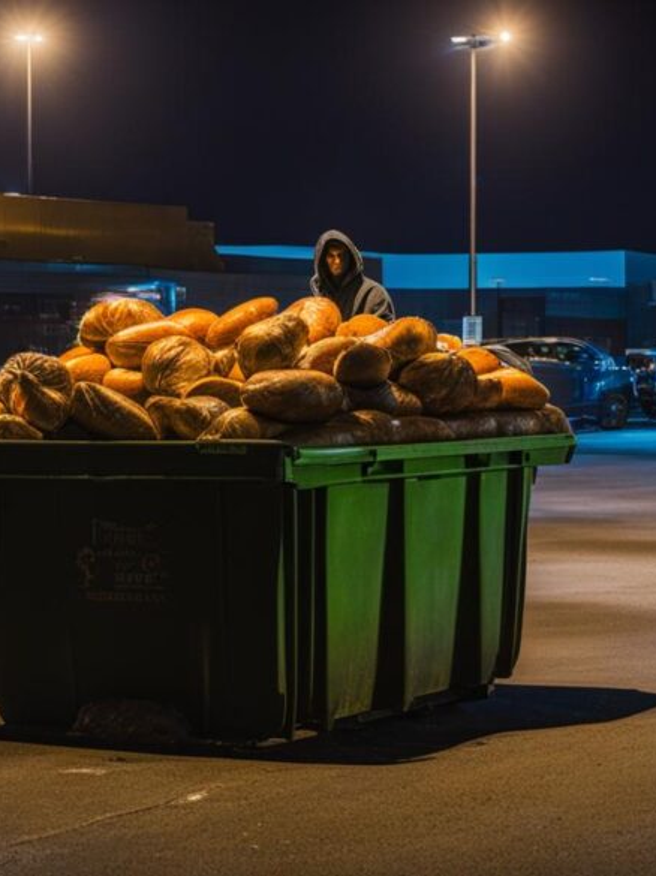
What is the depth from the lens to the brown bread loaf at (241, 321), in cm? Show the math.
Edge pixels: (205, 344), (273, 297)
Actual size across the line of sight ≈ 37.1 cm
Size in pixels = √((273 - 205)² + (344 - 297)²) = 83 px
Focal length ≈ 2290 px
Distance from the camera = focal length · actual size / size in pixels = 2290 · 37.1 / 83 = 1023.6 cm
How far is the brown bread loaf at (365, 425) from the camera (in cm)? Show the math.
Edge pixels: (332, 427), (399, 427)
Actual size across the line of sight ≈ 28.0 cm
Size in pixels = 399 - 332 = 67 px
Distance from the camera = focal length · actual size / size in pixels = 2290 · 28.0 / 67 = 957.0 cm
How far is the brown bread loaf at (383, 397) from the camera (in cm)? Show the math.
Edge pixels: (351, 403), (418, 399)
Actual size across the line of sight ≈ 28.5 cm
Size in pixels = √((418 - 351)² + (403 - 399)²) = 67 px
Distance from the camera = focal length · actual size / size in pixels = 2290 · 28.5 / 67 = 974.1 cm
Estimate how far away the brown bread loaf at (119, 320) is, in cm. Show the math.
Edge pixels: (77, 340), (151, 302)
Actual size across the line of sight ≈ 38.4 cm
Size in pixels = √((151 - 77)² + (340 - 302)²) = 83 px
Distance from the camera = focal length · actual size / size in pixels = 2290 · 38.4 / 83 = 1059.5 cm
